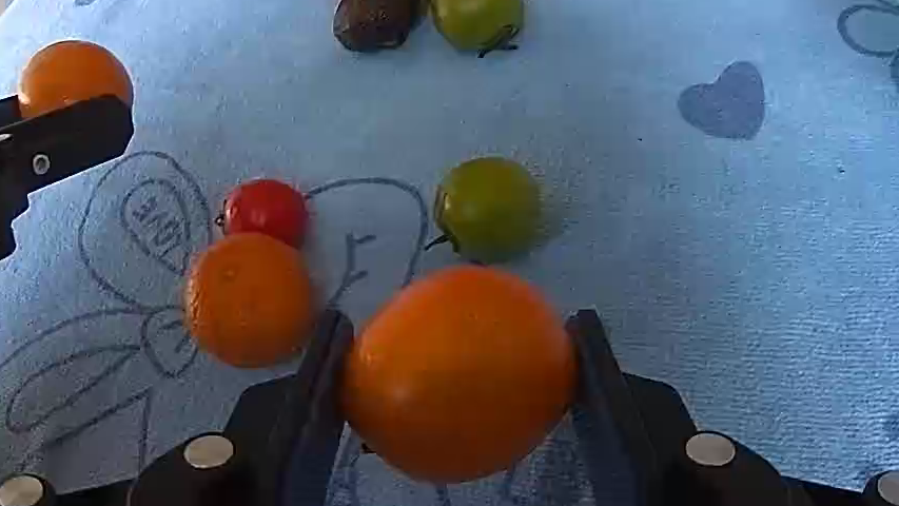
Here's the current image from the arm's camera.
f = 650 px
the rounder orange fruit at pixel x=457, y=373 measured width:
1.5 inches
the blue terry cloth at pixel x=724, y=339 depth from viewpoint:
6.2 inches
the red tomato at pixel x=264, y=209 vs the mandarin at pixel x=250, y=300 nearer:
the mandarin
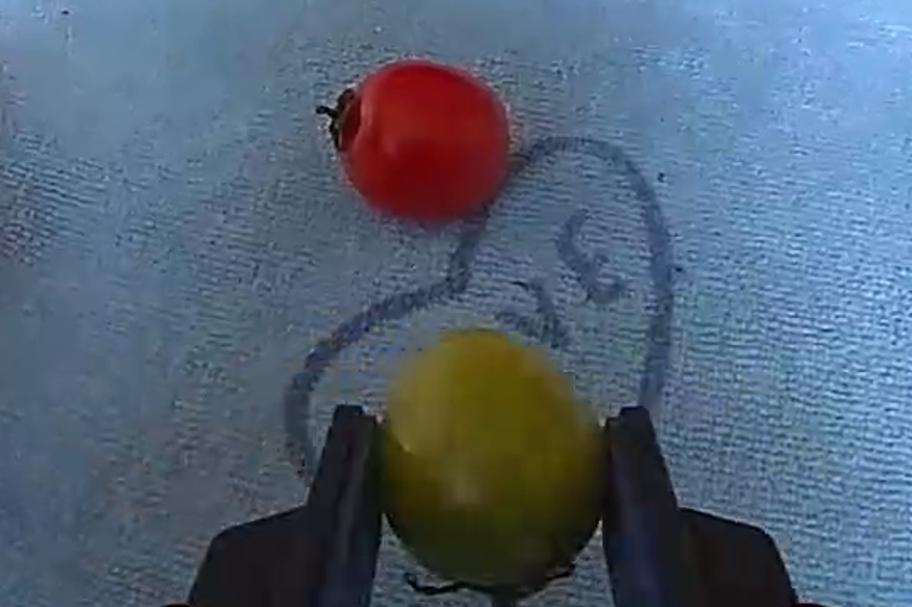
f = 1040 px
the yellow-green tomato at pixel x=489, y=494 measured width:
1.1 inches
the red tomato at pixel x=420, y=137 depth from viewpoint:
6.9 inches
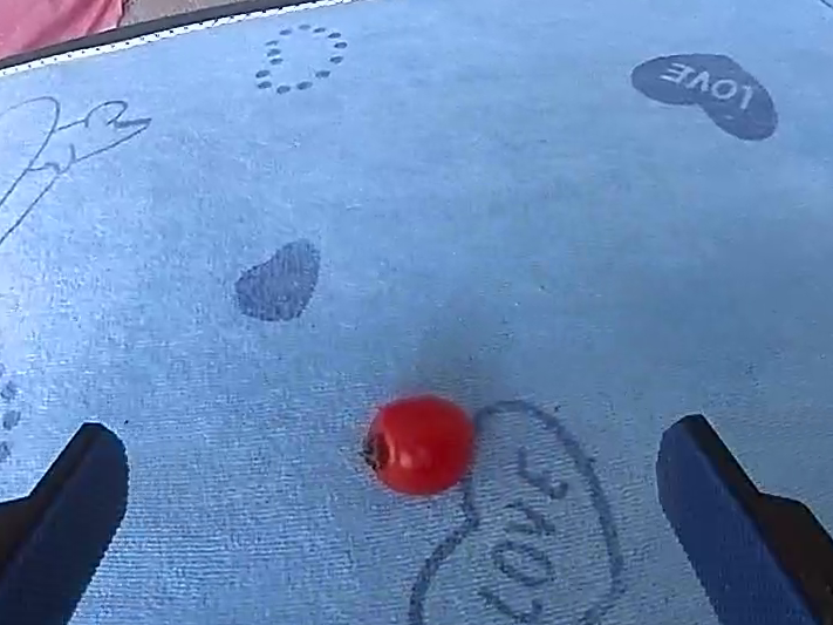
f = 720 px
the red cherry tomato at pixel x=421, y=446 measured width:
1.2 inches
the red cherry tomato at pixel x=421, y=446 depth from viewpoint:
7.3 inches
